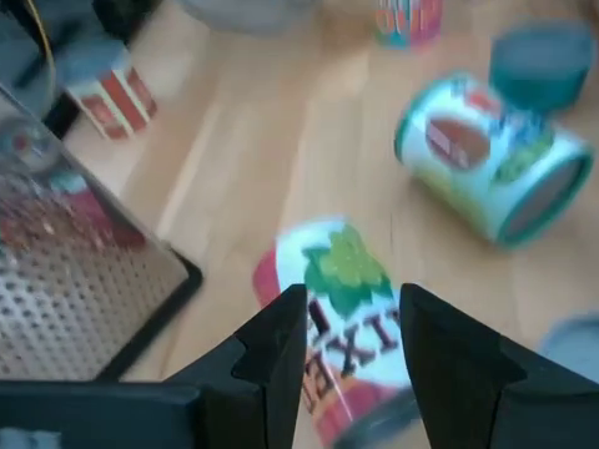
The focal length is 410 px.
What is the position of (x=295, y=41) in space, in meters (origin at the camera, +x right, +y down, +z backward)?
(-0.004, -0.186, -0.413)

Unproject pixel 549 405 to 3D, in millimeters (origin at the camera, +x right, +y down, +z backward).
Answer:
(30, 22, -47)

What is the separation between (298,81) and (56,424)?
363 mm

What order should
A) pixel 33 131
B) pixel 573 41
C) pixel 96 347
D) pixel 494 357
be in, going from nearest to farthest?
1. pixel 494 357
2. pixel 33 131
3. pixel 96 347
4. pixel 573 41

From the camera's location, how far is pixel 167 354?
0.23 m

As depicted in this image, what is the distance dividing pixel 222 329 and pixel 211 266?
0.153 ft

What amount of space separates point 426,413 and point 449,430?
0.039ft

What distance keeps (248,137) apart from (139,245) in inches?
5.87

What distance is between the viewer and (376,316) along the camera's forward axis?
0.15 metres

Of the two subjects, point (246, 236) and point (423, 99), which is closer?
point (423, 99)

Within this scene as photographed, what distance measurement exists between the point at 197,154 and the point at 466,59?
237mm

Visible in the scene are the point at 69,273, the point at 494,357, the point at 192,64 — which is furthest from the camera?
the point at 192,64

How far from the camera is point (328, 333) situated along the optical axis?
15.5 centimetres

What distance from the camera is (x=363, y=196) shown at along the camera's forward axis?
27.0cm

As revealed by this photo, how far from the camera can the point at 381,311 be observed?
156 millimetres

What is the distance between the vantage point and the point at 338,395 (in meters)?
0.15

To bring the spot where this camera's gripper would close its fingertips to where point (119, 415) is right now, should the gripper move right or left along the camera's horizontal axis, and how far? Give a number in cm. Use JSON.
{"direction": "left", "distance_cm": 3.0}

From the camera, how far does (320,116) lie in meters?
0.33

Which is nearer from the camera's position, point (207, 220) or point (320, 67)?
point (207, 220)

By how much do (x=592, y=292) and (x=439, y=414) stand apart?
0.17 metres

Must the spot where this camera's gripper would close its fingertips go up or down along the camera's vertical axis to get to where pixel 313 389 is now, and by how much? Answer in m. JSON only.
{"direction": "down", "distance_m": 0.043}

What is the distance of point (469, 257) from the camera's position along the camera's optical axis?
22.6 centimetres

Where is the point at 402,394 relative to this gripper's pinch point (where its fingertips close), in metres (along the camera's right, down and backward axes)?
(0.022, 0.040, -0.032)

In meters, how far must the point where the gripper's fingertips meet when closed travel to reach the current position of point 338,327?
0.05

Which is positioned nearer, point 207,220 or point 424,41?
point 207,220

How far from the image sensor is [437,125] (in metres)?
0.21

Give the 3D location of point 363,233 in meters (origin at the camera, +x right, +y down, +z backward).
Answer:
(0.040, 0.006, -0.252)
